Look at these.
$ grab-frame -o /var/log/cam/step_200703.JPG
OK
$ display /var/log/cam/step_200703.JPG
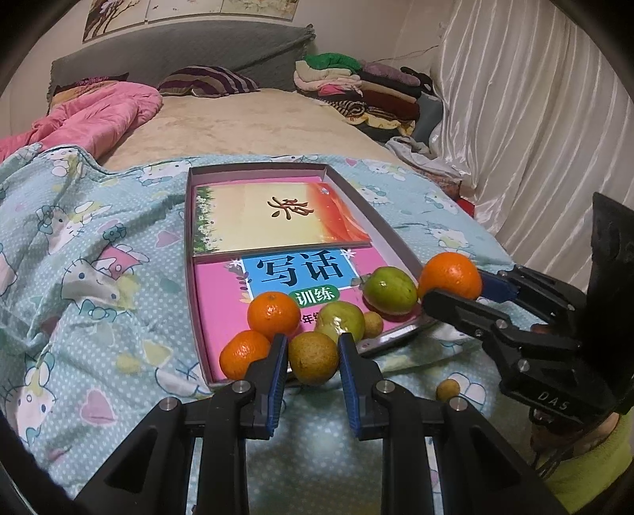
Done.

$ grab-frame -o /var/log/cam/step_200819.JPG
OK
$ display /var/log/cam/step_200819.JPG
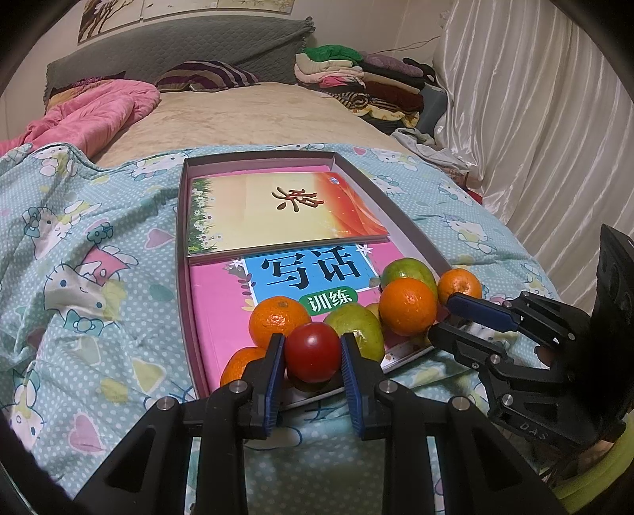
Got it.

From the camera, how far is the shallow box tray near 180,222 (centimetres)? About 18.9 cm
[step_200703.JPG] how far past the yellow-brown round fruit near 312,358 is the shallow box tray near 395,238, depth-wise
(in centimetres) About 17.3 cm
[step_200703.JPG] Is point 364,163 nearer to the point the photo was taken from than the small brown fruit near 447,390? No
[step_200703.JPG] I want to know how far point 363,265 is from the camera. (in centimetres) About 27.2 cm
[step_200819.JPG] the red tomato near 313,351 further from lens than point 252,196 No
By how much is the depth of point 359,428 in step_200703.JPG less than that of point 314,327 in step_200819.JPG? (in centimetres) 4.8 cm
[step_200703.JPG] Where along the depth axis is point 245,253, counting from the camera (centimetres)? About 23.6 cm
